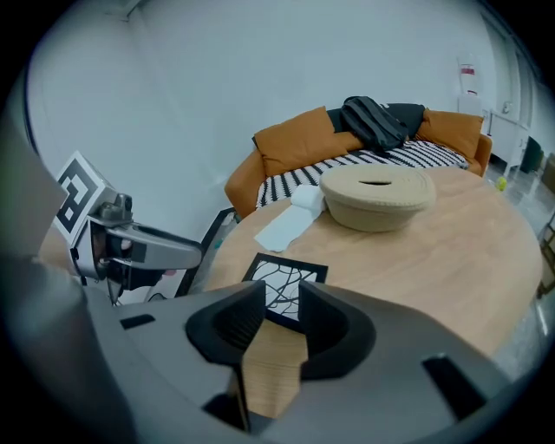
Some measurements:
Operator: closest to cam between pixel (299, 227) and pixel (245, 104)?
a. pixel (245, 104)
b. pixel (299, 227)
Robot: b.
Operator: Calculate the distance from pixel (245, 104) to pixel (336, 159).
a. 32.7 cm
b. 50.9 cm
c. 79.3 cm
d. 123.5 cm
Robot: c.
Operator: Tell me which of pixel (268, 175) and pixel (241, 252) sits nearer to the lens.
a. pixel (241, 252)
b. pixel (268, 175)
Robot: a.
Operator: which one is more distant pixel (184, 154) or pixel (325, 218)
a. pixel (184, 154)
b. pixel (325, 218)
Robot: a.
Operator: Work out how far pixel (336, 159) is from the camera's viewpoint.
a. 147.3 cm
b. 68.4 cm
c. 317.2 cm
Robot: b.
